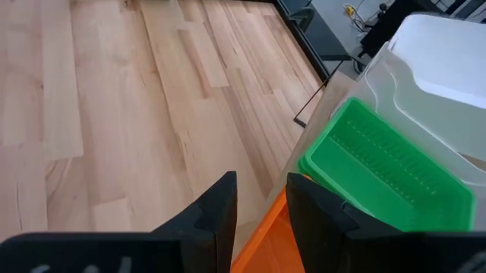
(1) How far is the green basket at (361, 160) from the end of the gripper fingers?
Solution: About 8.6 in from the green basket at (361, 160).
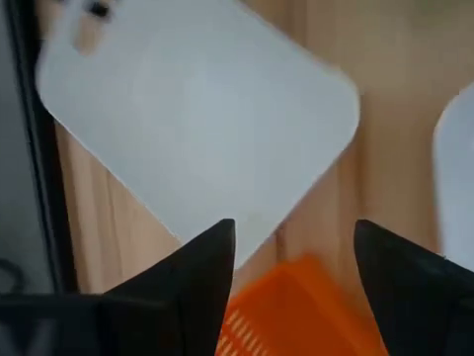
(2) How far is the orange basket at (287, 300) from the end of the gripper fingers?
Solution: About 6.6 in from the orange basket at (287, 300).
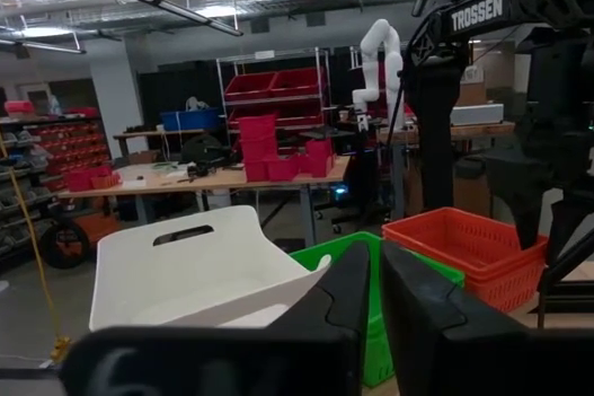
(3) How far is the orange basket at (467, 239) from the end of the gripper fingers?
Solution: About 15.2 in from the orange basket at (467, 239).
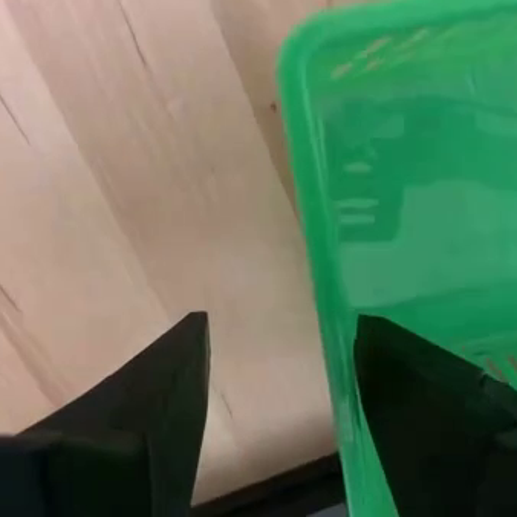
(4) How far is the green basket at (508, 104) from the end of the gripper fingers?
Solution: About 3.3 in from the green basket at (508, 104).
